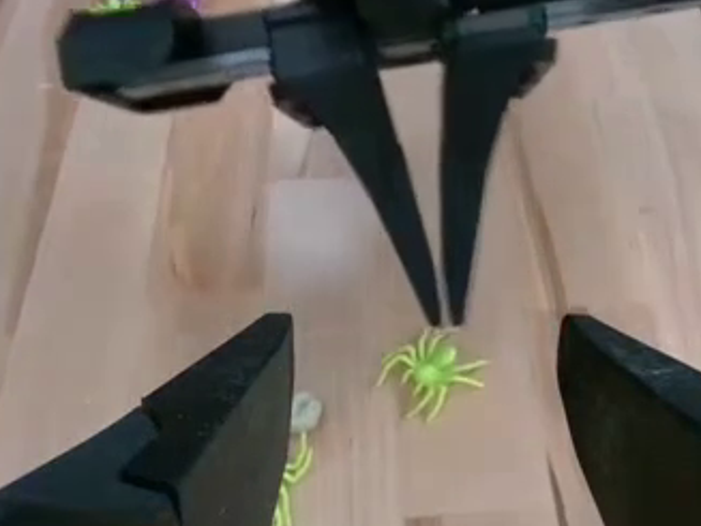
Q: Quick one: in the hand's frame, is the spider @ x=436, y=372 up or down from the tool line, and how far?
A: The gripper should go 6.3 centimetres down.
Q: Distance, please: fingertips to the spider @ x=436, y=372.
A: Distance is 11.6 centimetres.
